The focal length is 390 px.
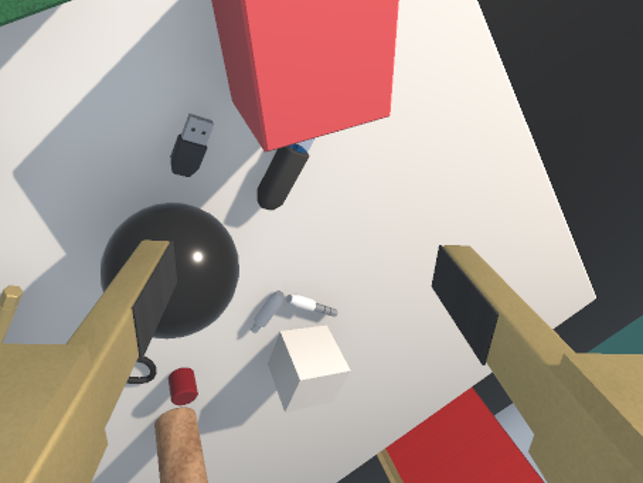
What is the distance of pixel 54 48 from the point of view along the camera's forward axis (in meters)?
0.136

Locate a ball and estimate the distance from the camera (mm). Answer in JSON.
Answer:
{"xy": [196, 262], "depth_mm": 165}

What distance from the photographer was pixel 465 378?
0.582m

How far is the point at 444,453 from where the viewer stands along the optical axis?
7.324 ft

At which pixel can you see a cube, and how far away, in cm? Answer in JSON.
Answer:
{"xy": [308, 41], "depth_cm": 12.5}

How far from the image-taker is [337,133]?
0.725 feet

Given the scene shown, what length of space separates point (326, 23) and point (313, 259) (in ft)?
0.596

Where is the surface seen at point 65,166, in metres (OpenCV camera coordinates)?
(-0.119, -0.035, 0.167)

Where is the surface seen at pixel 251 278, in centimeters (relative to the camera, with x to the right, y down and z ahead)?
(-5.0, 2.5, 27.0)

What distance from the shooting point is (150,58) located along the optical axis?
0.504ft

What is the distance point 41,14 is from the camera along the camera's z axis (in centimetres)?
12.8

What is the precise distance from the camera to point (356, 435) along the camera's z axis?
1.837ft

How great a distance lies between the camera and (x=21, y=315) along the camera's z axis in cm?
21.0

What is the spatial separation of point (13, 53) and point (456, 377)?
58.0 cm

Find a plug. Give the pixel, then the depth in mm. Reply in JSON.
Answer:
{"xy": [282, 174], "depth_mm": 206}
